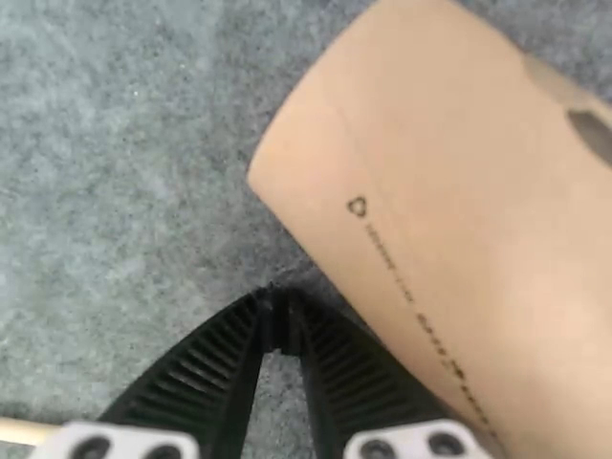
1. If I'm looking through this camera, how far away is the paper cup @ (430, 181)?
Depth: 8.0 centimeters.
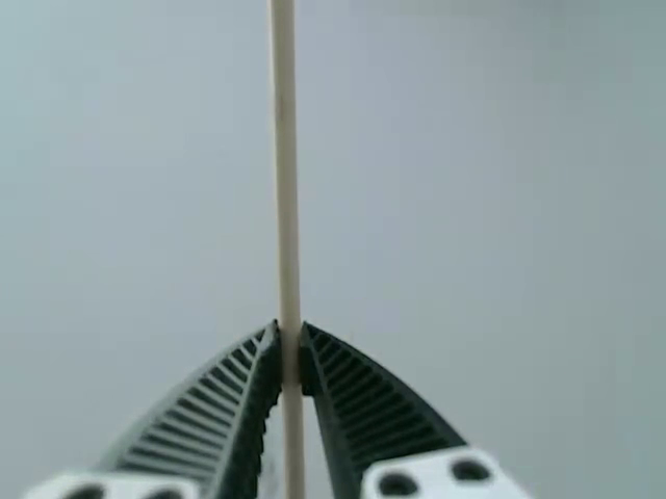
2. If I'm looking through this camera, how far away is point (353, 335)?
Depth: 48.5 centimeters.
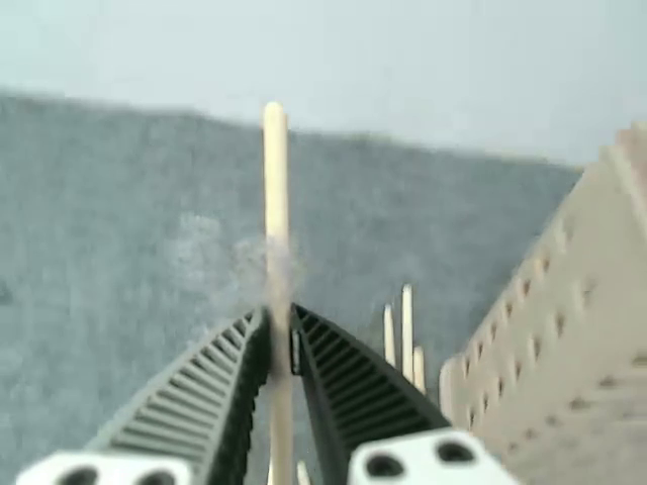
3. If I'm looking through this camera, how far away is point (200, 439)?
Depth: 8.0 centimeters.
